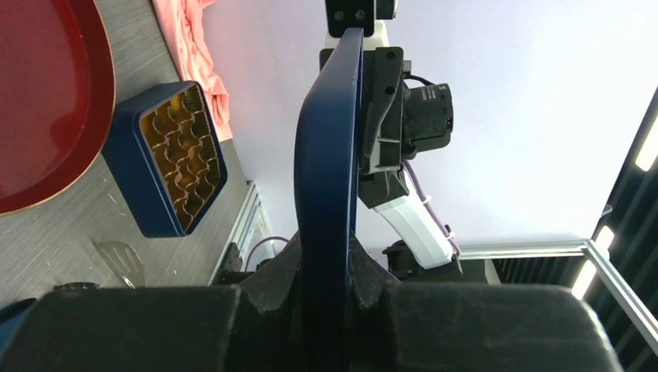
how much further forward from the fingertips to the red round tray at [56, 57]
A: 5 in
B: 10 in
B
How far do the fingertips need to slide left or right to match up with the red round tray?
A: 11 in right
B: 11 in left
B
